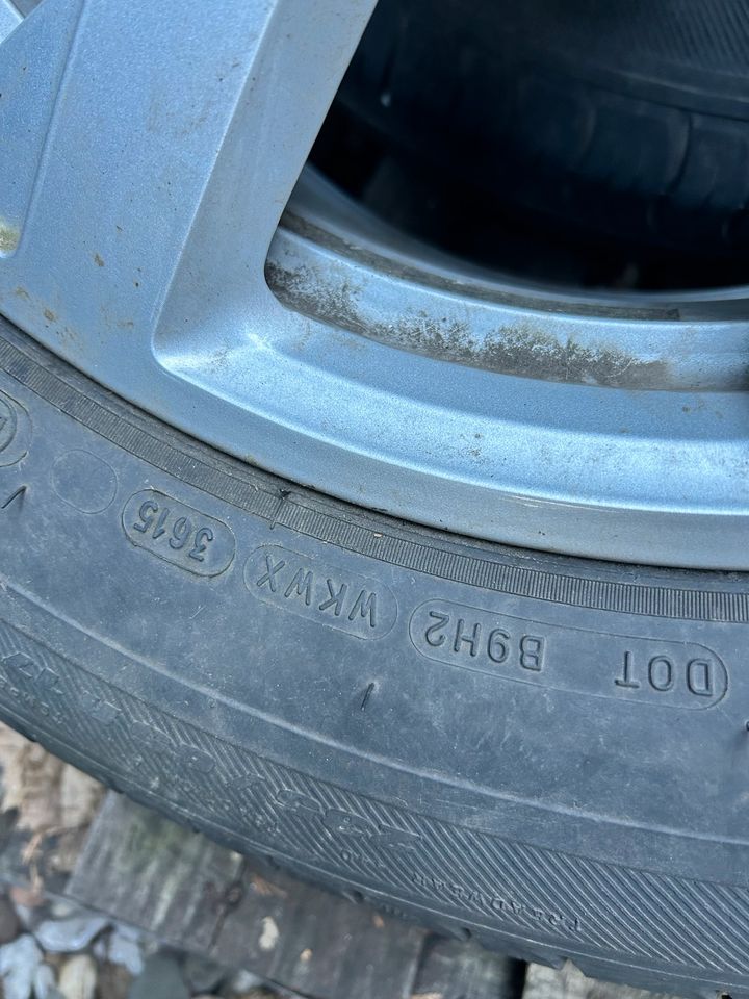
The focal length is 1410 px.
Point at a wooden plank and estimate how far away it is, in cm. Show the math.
Pixel: (155, 874)
Edges: (86, 841), (226, 912)
Size in pixels = sqrt((226 - 86)**2 + (912 - 841)**2) = 157 px
Physical size ~ 7.0 cm
Depth = focal length * physical size / size in pixels = 1410 * 7.0 / 157 = 62.9 cm
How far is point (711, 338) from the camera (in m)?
0.538
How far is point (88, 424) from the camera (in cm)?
54.2
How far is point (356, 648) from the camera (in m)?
0.515
